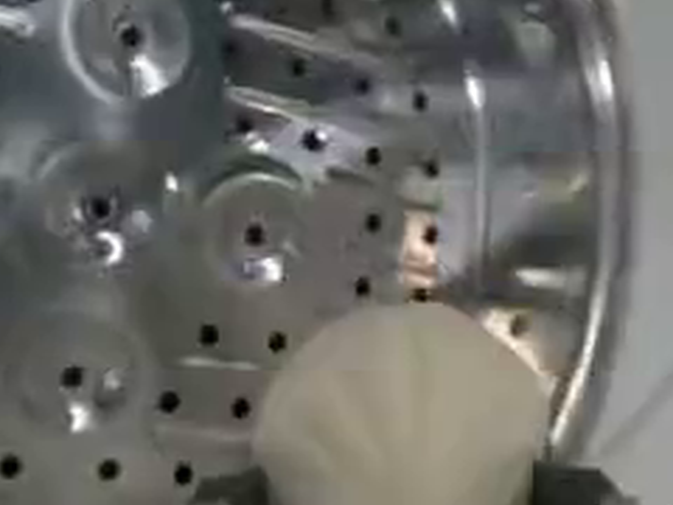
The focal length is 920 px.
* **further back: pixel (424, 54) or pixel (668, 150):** pixel (668, 150)
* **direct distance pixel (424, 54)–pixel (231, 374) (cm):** 12.4
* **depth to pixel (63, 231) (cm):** 27.6
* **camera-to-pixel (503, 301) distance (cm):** 30.9
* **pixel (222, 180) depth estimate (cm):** 29.2
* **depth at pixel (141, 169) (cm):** 28.4
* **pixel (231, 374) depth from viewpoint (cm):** 29.8
